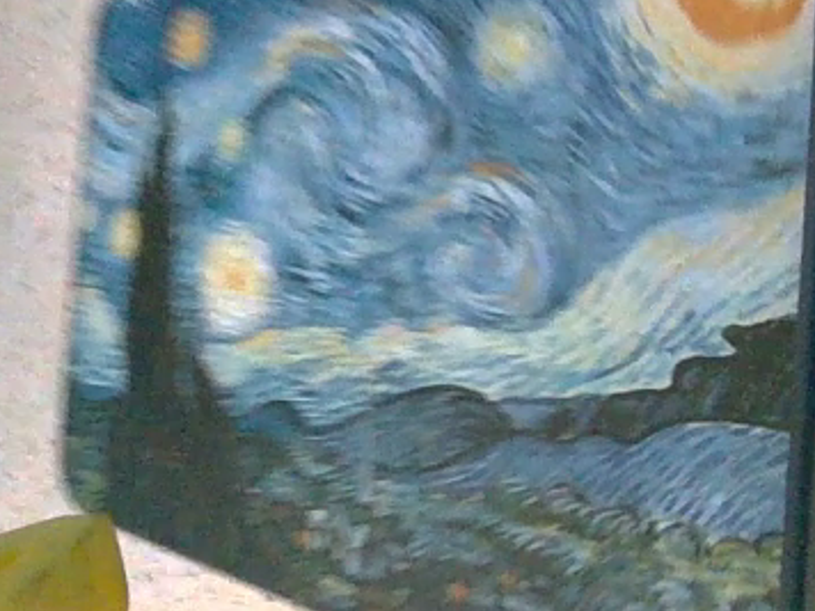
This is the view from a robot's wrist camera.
Query: How far does the hand have to reach forward to get level with the blue swirl-painted box at column 484, row 342, in cm?
Result: 5.4
